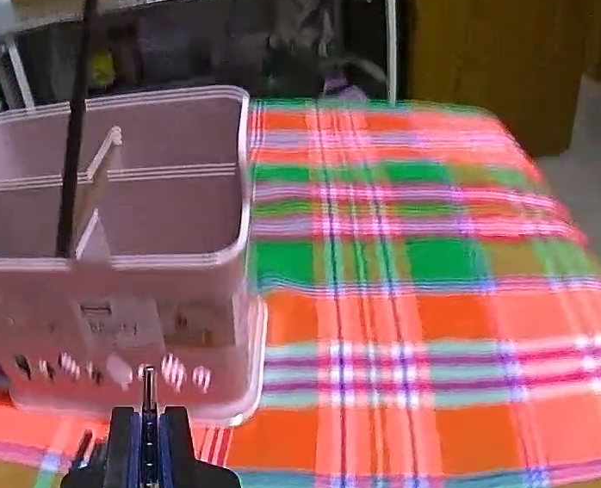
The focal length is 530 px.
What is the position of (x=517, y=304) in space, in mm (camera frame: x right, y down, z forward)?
(145, 35, 326)

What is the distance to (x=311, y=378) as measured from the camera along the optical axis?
287 mm

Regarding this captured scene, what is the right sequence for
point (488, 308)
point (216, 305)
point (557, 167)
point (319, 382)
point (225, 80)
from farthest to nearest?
point (557, 167) → point (225, 80) → point (488, 308) → point (319, 382) → point (216, 305)

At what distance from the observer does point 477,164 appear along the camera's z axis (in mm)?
464

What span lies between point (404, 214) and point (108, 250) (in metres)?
0.233

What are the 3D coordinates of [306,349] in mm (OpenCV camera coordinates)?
(4, 60, 302)

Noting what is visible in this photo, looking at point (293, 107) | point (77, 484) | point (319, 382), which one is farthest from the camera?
point (293, 107)

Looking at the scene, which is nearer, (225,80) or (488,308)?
(488,308)

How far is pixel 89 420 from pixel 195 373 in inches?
2.91

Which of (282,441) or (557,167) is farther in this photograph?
(557,167)

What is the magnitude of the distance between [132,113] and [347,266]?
174mm

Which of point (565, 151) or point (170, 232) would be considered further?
point (565, 151)

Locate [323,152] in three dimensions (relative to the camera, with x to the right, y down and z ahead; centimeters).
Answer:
(2.4, -8.5, 49.4)

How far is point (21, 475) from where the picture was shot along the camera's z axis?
0.228 metres

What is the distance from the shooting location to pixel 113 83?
154.1 cm

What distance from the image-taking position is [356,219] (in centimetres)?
39.5

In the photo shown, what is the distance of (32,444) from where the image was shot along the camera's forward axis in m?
0.244

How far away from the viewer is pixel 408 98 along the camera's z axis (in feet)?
5.400

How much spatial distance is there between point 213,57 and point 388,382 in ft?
4.961

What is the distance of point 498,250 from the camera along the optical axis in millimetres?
367

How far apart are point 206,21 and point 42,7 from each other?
0.510 metres

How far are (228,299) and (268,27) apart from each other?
157.3 cm

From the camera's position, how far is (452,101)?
1691 mm
